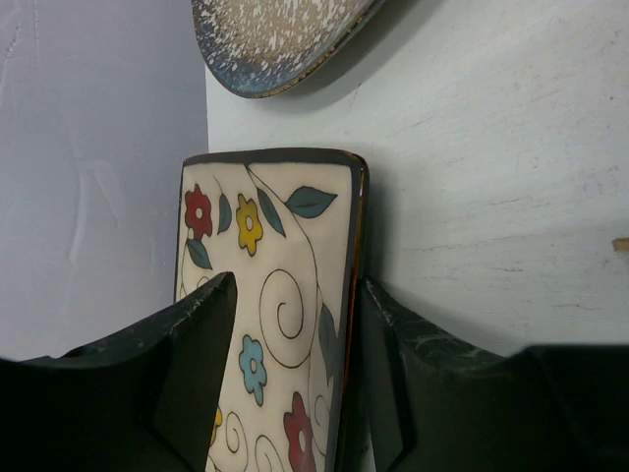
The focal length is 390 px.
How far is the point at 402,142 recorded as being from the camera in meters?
0.136

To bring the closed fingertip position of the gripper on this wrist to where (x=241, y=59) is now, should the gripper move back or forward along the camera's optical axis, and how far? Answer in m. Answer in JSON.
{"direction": "forward", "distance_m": 0.066}

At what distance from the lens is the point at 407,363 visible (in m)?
0.065

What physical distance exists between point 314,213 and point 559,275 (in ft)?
0.253

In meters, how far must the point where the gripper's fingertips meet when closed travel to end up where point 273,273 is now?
0.016

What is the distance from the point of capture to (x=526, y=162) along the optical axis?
0.101 meters

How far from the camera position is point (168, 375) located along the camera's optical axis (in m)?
0.080

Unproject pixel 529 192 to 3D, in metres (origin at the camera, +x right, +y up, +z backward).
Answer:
(0.058, 0.012, -0.101)

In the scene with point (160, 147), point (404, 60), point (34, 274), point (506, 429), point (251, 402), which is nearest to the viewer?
point (506, 429)

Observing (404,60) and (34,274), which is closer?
(404,60)

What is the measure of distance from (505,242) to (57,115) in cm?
30.7

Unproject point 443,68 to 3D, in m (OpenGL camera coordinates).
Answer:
(0.043, 0.054, -0.121)

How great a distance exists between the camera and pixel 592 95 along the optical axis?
0.088 m

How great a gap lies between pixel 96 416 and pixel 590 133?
0.114 metres

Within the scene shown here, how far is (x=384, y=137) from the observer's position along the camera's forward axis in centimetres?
14.3

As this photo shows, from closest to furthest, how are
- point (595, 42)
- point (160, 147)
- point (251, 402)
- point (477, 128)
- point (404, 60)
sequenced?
point (595, 42)
point (477, 128)
point (404, 60)
point (251, 402)
point (160, 147)

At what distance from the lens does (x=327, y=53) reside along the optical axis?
0.451ft

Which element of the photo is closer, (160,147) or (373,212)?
(373,212)

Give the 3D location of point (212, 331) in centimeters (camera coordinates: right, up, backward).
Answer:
(-2.8, -2.7, -11.3)

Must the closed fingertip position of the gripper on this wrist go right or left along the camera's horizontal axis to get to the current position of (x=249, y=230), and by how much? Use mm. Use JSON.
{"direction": "left", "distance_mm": 21}

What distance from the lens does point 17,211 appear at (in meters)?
0.258

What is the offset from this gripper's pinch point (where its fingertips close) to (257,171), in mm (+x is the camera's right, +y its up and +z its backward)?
(-16, 46, -18)

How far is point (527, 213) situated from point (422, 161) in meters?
0.039

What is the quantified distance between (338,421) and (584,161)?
0.104 m

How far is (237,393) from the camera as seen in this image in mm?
184

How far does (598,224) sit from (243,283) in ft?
0.446

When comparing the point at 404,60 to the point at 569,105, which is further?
the point at 404,60
